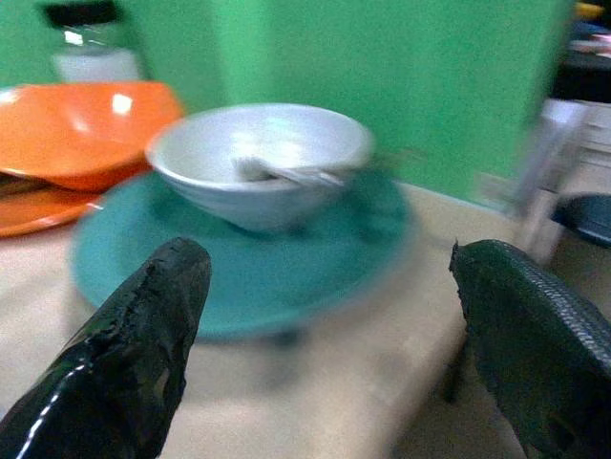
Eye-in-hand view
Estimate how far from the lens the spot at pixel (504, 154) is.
26.5 centimetres
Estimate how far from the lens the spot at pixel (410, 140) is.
30.6 centimetres
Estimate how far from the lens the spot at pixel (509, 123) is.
25.4 centimetres
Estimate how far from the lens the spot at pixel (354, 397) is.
17.3 centimetres
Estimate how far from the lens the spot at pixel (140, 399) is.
6.4 centimetres
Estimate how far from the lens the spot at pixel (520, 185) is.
27.1 centimetres
